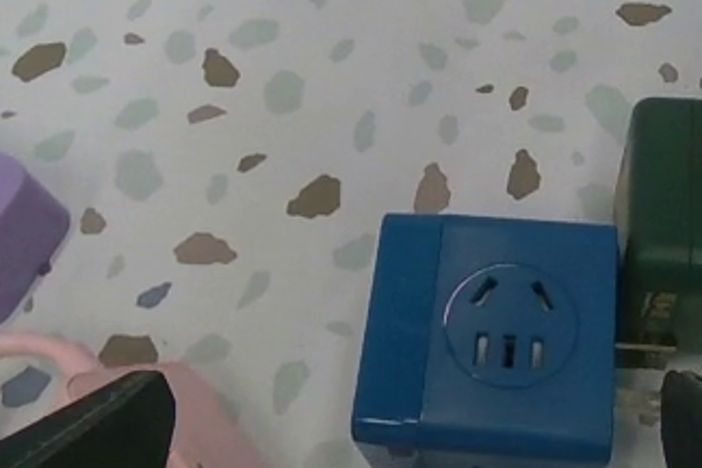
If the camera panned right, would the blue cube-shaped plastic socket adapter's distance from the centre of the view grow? no
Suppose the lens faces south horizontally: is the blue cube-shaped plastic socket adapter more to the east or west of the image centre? west
